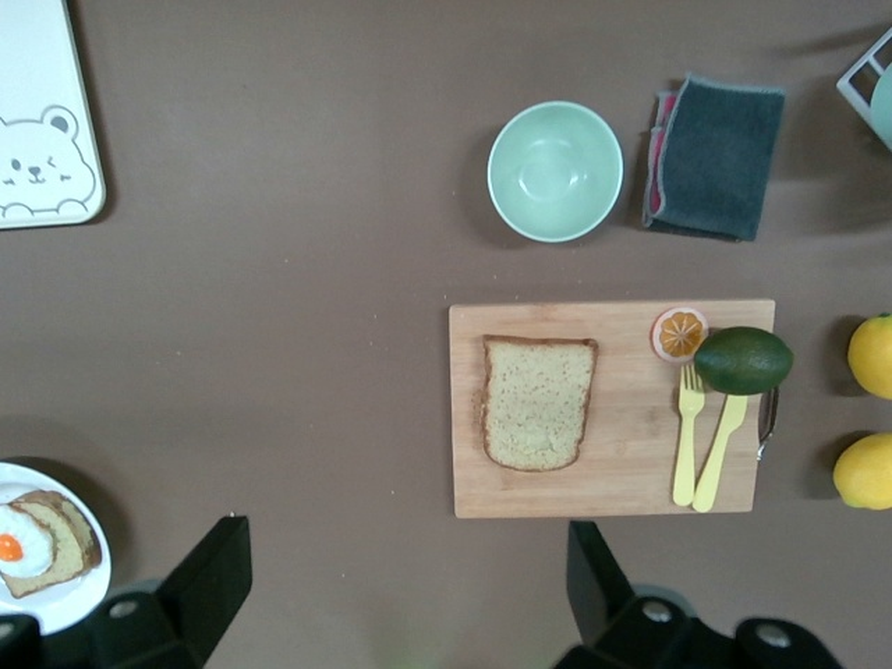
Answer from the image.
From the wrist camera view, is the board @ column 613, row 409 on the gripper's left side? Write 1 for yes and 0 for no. 0
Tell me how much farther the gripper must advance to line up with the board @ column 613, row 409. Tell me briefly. Close to 40 cm.
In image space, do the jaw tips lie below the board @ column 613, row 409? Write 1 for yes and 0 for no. 1.
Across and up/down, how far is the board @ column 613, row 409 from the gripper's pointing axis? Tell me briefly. The gripper should go 19 cm right and 6 cm down.
